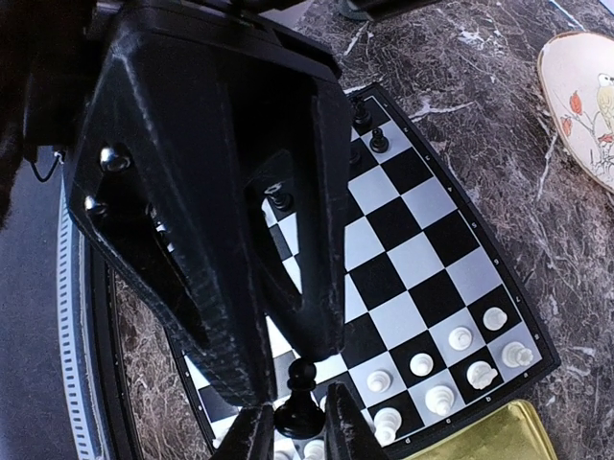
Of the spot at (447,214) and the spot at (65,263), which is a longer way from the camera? the spot at (65,263)
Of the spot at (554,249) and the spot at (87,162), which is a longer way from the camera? the spot at (554,249)
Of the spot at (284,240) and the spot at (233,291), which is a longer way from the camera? the spot at (284,240)
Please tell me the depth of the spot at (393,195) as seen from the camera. 24.3 cm
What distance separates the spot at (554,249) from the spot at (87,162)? 28.9 cm
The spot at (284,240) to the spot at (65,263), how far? 32.3 cm
